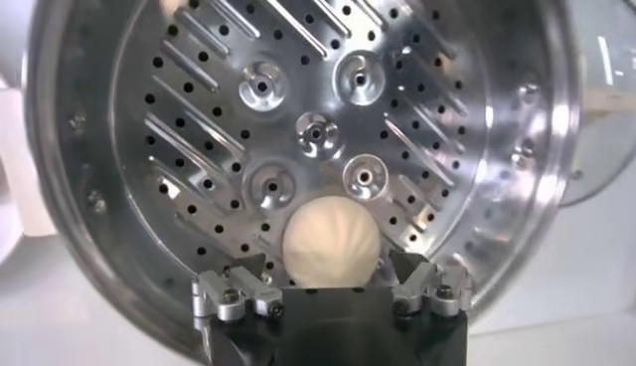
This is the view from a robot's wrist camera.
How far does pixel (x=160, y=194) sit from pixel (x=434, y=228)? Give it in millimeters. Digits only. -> 210
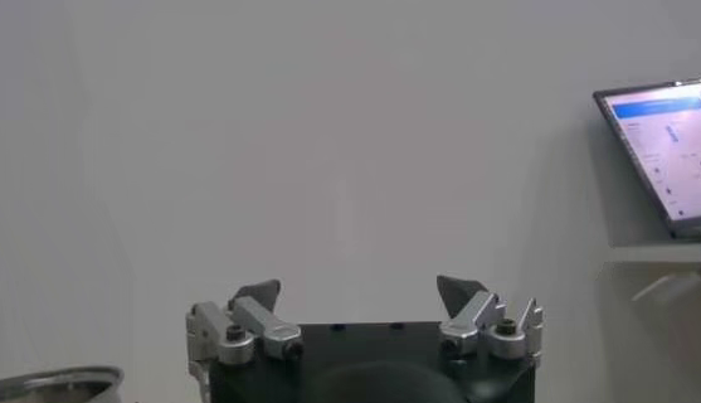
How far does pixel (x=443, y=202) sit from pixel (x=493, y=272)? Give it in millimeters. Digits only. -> 132
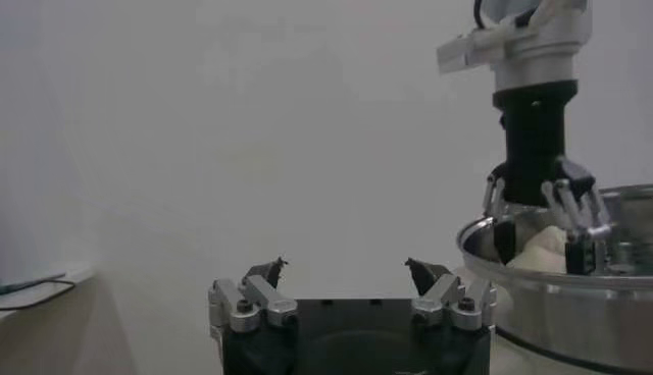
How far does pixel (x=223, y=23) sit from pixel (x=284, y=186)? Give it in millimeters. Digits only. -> 312
